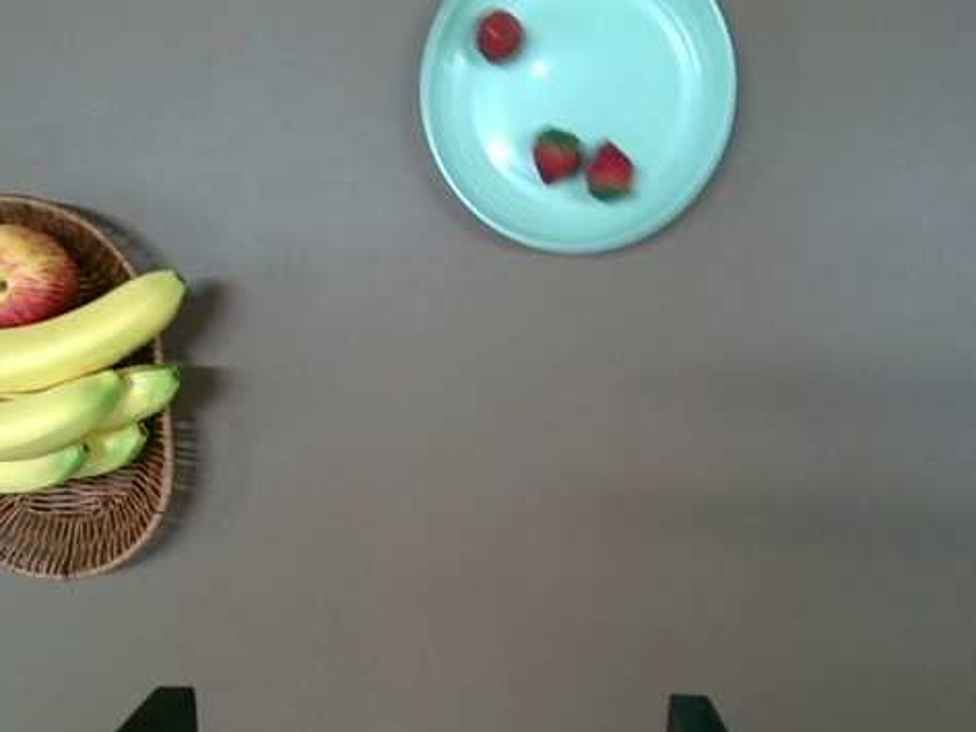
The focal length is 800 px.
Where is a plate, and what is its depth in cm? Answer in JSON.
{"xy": [626, 58], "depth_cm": 52.2}
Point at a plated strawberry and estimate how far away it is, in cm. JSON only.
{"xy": [498, 27], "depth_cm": 50.2}
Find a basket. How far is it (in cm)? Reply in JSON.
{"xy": [71, 530], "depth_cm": 61.5}
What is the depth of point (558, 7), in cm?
51.7
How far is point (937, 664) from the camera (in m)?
0.599
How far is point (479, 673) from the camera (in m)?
0.627
